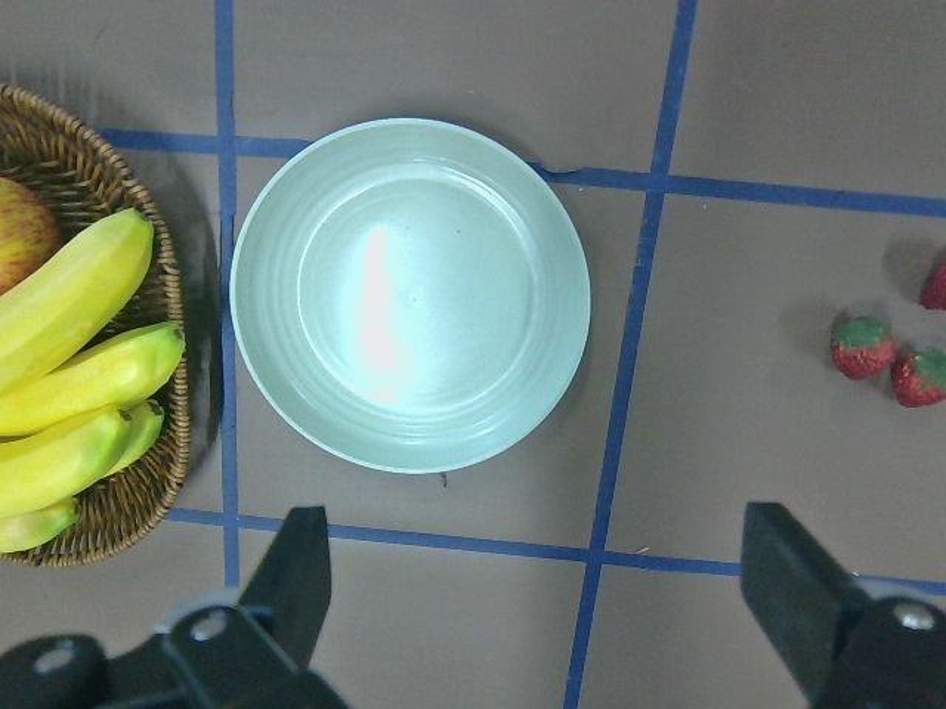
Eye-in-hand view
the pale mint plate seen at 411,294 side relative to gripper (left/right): left
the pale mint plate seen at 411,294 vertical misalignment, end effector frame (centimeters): 2 up
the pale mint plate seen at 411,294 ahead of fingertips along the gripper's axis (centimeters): 25
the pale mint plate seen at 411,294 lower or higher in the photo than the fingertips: higher
